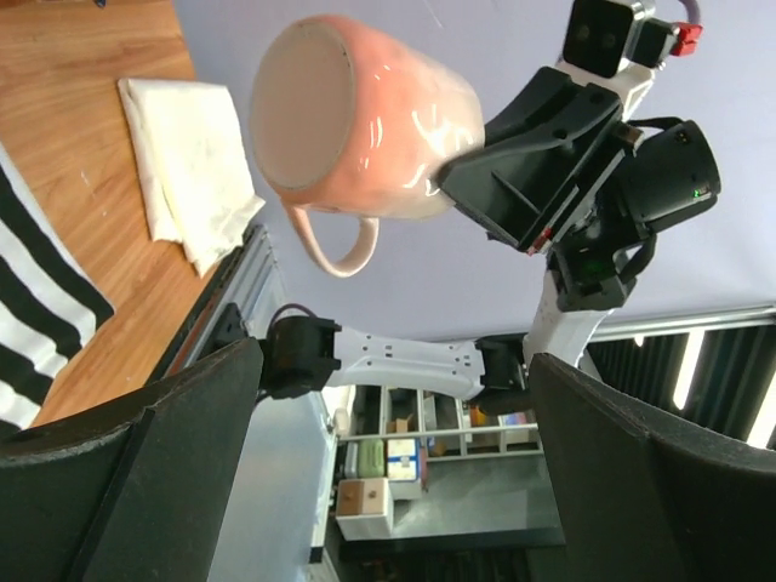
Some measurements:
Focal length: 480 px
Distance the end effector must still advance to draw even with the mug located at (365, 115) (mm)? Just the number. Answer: 93
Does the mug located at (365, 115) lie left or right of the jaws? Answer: left
